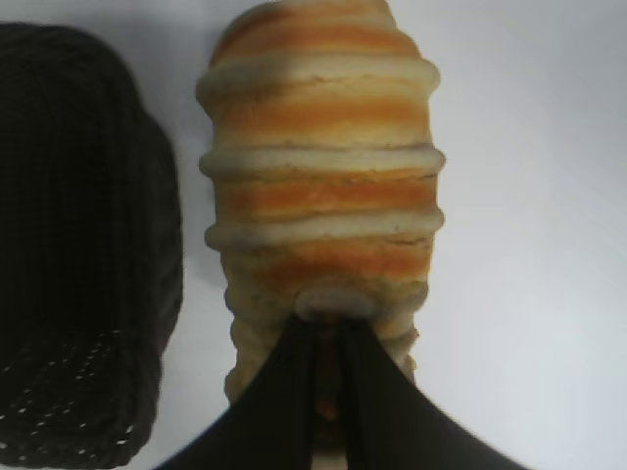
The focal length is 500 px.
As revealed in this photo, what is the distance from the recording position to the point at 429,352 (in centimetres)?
27.8

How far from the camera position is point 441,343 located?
27.7cm

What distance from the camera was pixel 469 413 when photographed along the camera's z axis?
0.931 feet

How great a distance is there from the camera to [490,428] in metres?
0.284
